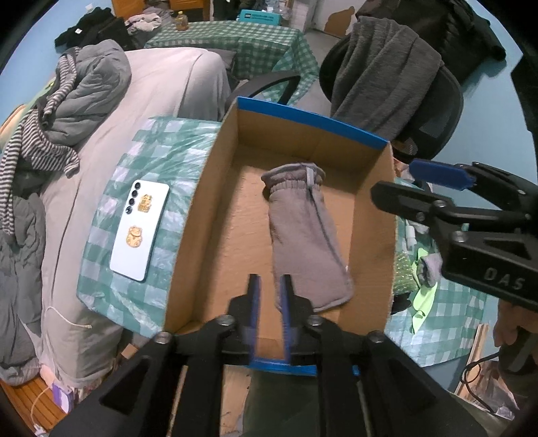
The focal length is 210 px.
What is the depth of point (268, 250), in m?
0.300
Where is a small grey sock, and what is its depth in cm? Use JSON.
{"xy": [303, 231], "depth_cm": 27.5}
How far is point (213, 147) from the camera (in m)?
0.215
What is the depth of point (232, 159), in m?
0.326
